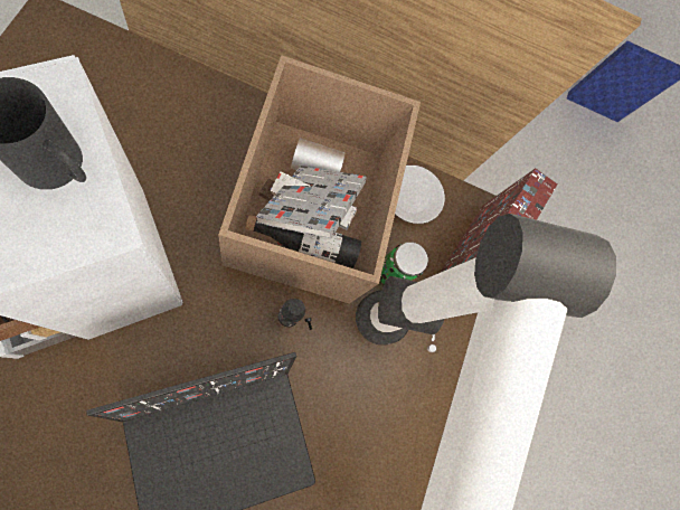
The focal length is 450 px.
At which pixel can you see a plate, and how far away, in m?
(419, 196), 1.136 m

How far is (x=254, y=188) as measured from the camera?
3.432ft

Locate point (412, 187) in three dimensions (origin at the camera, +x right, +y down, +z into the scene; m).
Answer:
(0.177, -0.168, 1.138)

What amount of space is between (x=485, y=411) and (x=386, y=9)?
1.020m

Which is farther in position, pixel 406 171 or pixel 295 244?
pixel 406 171

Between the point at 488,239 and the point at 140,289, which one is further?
the point at 140,289

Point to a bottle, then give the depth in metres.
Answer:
[311,244], 0.879 metres

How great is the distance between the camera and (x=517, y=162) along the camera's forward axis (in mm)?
2125

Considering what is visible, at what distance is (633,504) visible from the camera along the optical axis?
1807 millimetres

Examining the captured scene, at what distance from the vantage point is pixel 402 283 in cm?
82.6

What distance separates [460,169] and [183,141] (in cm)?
99.4

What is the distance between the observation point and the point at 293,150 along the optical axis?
109.5 cm

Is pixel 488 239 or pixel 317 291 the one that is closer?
pixel 488 239

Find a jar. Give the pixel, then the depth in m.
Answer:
[405, 262], 0.948 m

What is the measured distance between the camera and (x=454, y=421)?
5.699 feet

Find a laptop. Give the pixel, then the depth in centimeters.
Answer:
(213, 445), 87.1 centimeters

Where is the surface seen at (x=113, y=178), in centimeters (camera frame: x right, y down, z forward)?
(-28.5, -9.6, 54.4)

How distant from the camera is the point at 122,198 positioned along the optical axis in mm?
540

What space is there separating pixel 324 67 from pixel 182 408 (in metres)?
1.069

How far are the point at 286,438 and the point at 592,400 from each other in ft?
4.930

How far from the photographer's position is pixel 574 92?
87.97 inches
